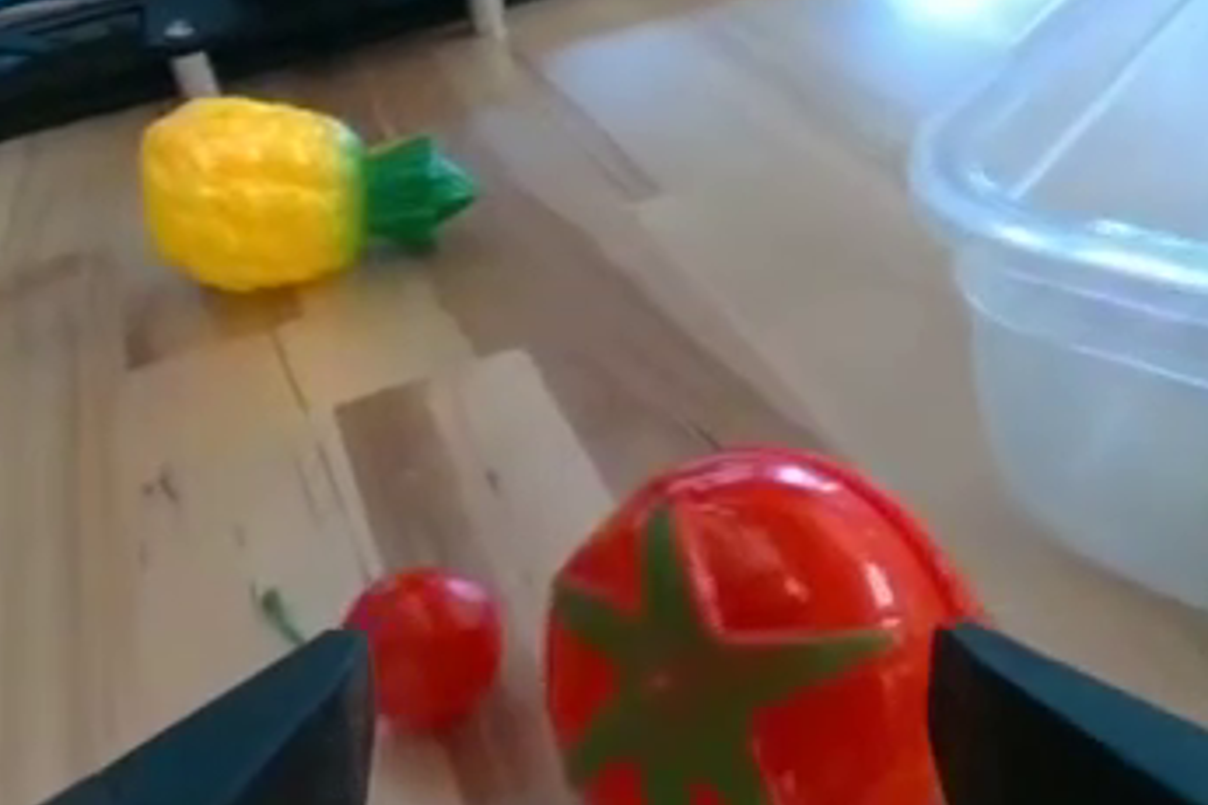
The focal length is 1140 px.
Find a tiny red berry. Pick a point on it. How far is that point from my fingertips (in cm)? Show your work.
Where the fingertips would meet: at (661, 669), depth: about 10.9 cm
Tiny red berry: at (435, 642), depth: about 16.5 cm
Ahead = object depth - fingertip depth = 16.5 - 10.9 = 5.6 cm
Right of the fingertips: about -2.7 cm
Down from the fingertips: about 0.6 cm
Distance = sqrt(ahead^2 + right^2 + down^2) = sqrt(5.6^2 + (-2.7)^2 + 0.6^2) = 6.2 cm
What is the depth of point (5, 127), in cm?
39.7
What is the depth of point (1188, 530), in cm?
18.5
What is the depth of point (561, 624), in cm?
14.1
